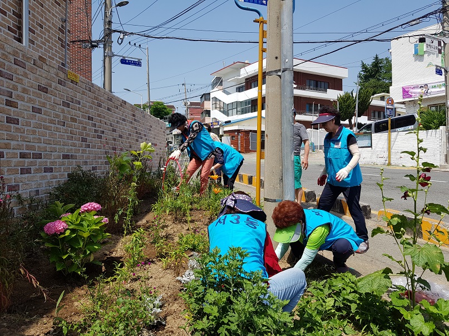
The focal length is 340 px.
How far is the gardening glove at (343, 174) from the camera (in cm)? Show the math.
Opposite edges: (336, 180), (348, 168)
Physical size ≈ 17.3 cm
Apparent size = sqrt((348 - 336)^2 + (180 - 168)^2) = 17 px
Distance from the camera = focal length * physical size / apparent size = 340 * 17.3 / 17 = 346.0 cm
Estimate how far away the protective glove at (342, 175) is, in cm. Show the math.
Opposite edges: (336, 180), (348, 169)
Physical size ≈ 16.7 cm
Apparent size = sqrt((348 - 336)^2 + (180 - 169)^2) = 16 px
Distance from the camera = focal length * physical size / apparent size = 340 * 16.7 / 16 = 354.9 cm
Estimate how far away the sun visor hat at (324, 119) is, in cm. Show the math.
Opposite edges: (312, 122), (335, 117)
Physical size ≈ 24.0 cm
Apparent size = sqrt((335 - 312)^2 + (122 - 117)^2) = 24 px
Distance from the camera = focal length * physical size / apparent size = 340 * 24.0 / 24 = 340.0 cm
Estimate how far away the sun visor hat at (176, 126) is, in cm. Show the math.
Opposite edges: (169, 128), (185, 121)
Physical size ≈ 24.7 cm
Apparent size = sqrt((185 - 169)^2 + (128 - 121)^2) = 17 px
Distance from the camera = focal length * physical size / apparent size = 340 * 24.7 / 17 = 494.0 cm
